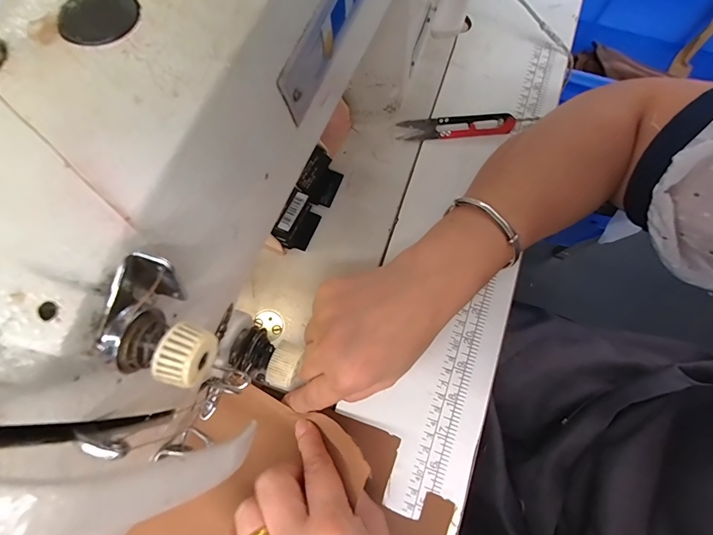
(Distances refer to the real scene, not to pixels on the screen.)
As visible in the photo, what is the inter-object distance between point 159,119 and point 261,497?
21.4 cm

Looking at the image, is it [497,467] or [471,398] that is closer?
[471,398]

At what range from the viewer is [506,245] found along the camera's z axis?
0.250 meters

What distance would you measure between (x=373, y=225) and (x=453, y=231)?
3.67 inches

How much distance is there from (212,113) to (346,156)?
9.60 inches

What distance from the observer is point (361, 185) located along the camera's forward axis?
0.333 m

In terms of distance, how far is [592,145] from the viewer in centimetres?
27.0

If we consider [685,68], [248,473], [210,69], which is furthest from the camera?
[685,68]

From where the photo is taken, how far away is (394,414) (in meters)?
0.281

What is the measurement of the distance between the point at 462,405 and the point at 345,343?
121 millimetres

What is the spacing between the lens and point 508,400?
428 millimetres

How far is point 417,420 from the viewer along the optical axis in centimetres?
27.9

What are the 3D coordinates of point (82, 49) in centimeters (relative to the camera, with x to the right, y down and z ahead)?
(-7.2, -5.7, 9.5)

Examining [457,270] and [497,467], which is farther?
[497,467]

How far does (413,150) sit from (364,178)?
52 millimetres

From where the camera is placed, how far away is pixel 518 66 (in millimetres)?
357

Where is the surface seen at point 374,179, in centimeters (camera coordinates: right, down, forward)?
(1.7, -8.1, 33.6)

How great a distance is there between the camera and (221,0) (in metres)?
0.106

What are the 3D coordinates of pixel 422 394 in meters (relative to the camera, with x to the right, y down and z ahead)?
(0.052, 0.100, 0.285)

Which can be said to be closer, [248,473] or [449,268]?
[449,268]

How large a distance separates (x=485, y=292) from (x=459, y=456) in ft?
0.418

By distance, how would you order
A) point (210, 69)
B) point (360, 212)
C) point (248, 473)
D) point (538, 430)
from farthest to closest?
point (538, 430)
point (360, 212)
point (248, 473)
point (210, 69)

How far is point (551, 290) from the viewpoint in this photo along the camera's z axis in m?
1.019
